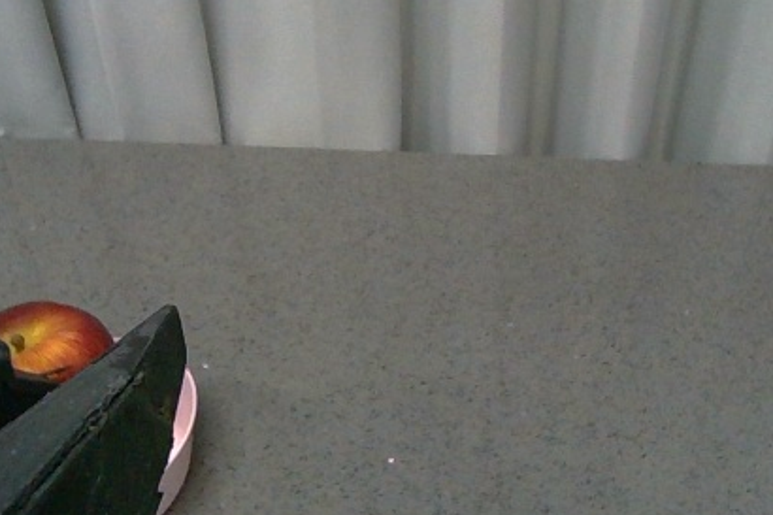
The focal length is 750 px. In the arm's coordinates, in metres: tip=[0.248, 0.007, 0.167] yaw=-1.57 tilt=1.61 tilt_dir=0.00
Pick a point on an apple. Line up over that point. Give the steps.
Apple: pixel (51, 336)
Where the gripper would land: below the image
Error right in the image ≈ -0.186 m
Error up in the image ≈ 0.196 m
Image right, in the arm's axes = (cos(yaw), sin(yaw)) = (cos(-1.57), sin(-1.57)) = (0.001, -1.000)
Image up, in the arm's axes = (-sin(yaw), cos(yaw)) = (1.000, 0.001)
Move = error right × image right + error up × image up = -0.186 × (0.001, -1.000) + 0.196 × (1.000, 0.001) = (0.196, 0.186) m
Goal = tip + move = (0.248, 0.007) + (0.196, 0.186) = (0.444, 0.193) m
Length of the move = √(0.196² + 0.186²) = 0.270 m
Already lined up (within 0.02 m)? 0.270 ≥ 0.02, so no
